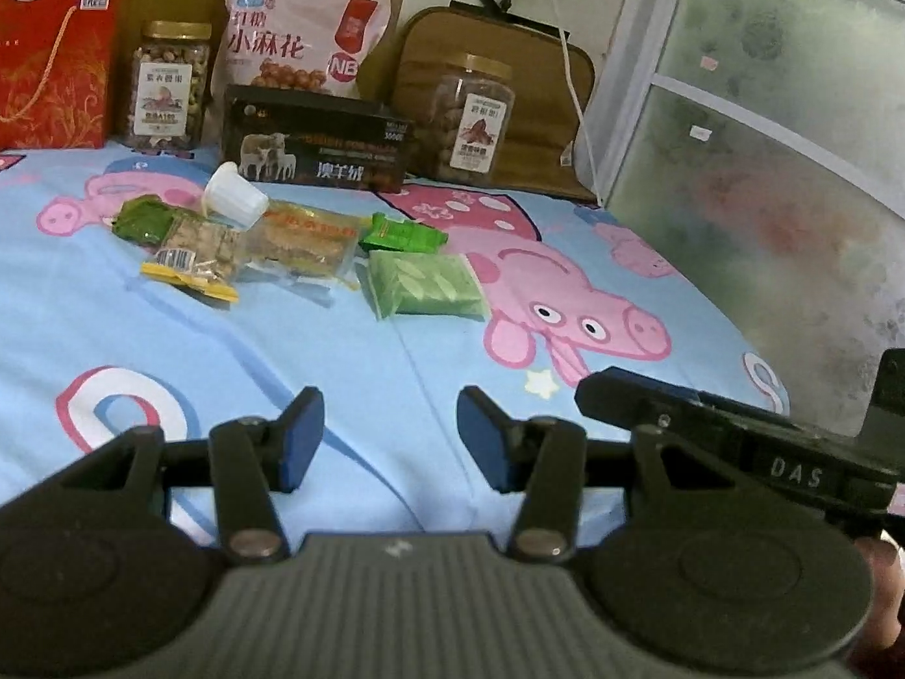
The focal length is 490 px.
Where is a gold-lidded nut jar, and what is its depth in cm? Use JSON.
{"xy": [171, 60], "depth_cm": 46.8}
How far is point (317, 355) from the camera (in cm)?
27.8
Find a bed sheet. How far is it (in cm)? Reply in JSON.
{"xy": [19, 338], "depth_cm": 21.1}
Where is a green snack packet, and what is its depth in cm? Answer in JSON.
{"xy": [409, 282], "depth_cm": 33.0}
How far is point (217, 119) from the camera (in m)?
0.566
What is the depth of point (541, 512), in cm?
6.5
